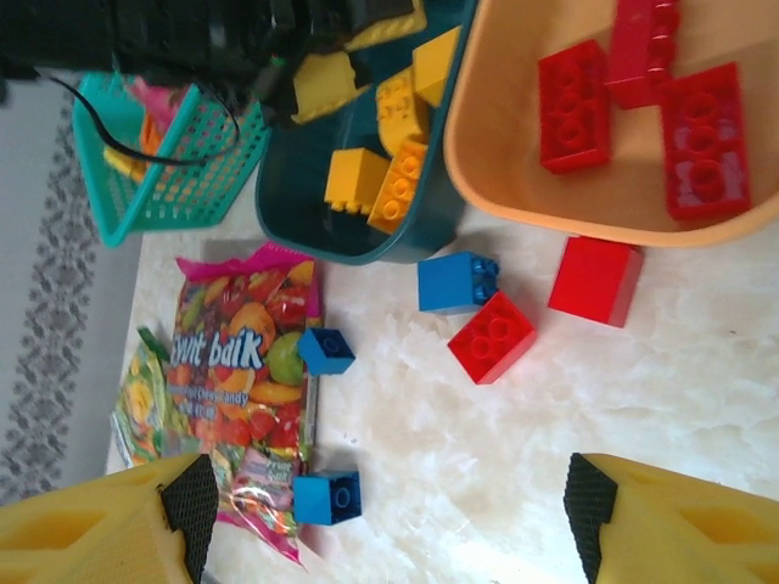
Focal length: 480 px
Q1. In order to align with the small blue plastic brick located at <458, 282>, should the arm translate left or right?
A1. I'd say right.

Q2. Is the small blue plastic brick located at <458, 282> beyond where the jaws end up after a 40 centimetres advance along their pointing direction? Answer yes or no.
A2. no

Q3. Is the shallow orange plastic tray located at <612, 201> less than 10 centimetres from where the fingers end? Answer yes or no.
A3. no

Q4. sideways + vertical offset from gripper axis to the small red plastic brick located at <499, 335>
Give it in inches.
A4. The sideways and vertical offset from the gripper's axis to the small red plastic brick located at <499, 335> is 2 inches right and 3 inches down.

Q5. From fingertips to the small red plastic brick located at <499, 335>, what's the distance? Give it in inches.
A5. 8 inches away.

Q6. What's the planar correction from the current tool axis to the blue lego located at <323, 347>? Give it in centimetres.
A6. The alignment correction needed for the blue lego located at <323, 347> in the gripper frame is 5 centimetres left and 12 centimetres down.

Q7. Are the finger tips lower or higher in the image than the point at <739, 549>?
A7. In the image, the finger tips appear higher than the point at <739, 549>.

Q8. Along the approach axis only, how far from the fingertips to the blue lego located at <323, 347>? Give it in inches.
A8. The blue lego located at <323, 347> is 9 inches ahead.

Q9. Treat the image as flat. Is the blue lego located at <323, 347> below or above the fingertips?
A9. The blue lego located at <323, 347> appears above the fingertips in the image.

